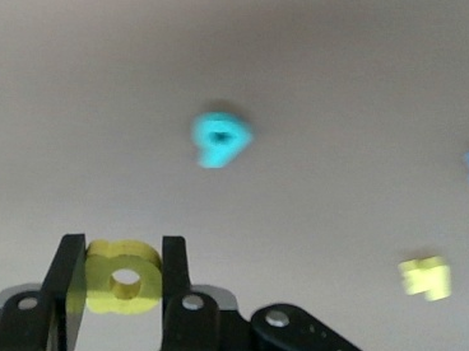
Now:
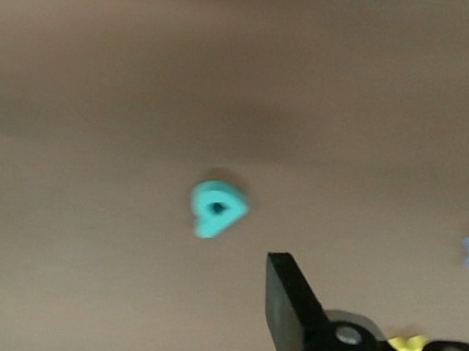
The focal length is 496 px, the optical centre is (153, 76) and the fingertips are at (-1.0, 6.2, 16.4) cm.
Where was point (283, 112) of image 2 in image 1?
[274, 40]
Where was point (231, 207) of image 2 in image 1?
[235, 136]
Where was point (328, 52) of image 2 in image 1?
out of view
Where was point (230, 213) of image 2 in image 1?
[233, 141]
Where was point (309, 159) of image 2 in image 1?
[305, 84]
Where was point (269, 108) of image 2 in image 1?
[260, 37]
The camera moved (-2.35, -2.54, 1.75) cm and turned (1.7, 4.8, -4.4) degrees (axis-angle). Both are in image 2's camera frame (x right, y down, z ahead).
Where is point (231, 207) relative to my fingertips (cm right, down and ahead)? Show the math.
Same point in image 1: (235, 136)
Lens distortion: small
Corrected for the turn = (235, 136) rotated by (-1.7, -4.8, 4.4) degrees = (188, 155)
Disparity in y = 155 - 207 = -52 px
Pixels from centre = 155 - 76 = 79 px
Depth = (focal length * move down - pixels from centre * move ahead) / disparity = (496 * (-2.54) - 79 * 1.75) / (-52) = (-1259.84 - 138.25) / (-52) = -1398.09 / (-52) = 26.9 cm
Right of the camera = (x - centre x) * depth / focal length = (231 - 153) * 26.9 / 496 = 4.2 cm
Down from the camera = (y - centre y) * depth / focal length = (207 - 76) * 26.9 / 496 = 7.1 cm
From the fingertips = (right, down, depth) - fingertips = (4.2, 7.1, 26.9) - (-1.0, 6.2, 16.4) = (5.2, 0.9, 10.5) cm
Would closing now pinch that exact spot? no
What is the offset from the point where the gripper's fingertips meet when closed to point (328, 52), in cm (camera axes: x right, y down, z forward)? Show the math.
Same point in image 1: out of view, so can't triangulate
Depth by eye ≈ 22.7 cm
Right of the camera = (x - centre x) * depth / focal length = (328 - 153) * 22.7 / 496 = 8.0 cm
Down from the camera = (y - centre y) * depth / focal length = (52 - 76) * 22.7 / 496 = -1.1 cm
From the fingertips = (right, down, depth) - fingertips = (8.0, -1.1, 22.7) - (-1.0, 6.2, 16.4) = (9.0, -7.3, 6.3) cm
Would closing now pinch that exact spot? no
